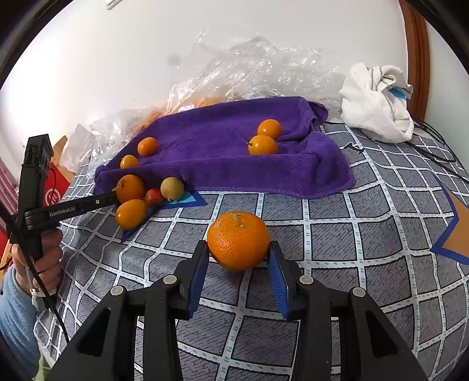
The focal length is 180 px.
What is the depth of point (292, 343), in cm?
8.1
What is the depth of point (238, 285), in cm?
11.9
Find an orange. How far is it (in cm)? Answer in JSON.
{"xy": [238, 240], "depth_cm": 10.2}
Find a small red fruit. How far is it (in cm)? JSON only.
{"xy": [154, 197], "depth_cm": 19.3}
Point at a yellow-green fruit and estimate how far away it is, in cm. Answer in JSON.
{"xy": [171, 188], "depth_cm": 19.1}
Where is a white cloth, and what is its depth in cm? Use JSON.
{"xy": [370, 107], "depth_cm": 17.8}
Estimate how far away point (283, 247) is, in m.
0.132
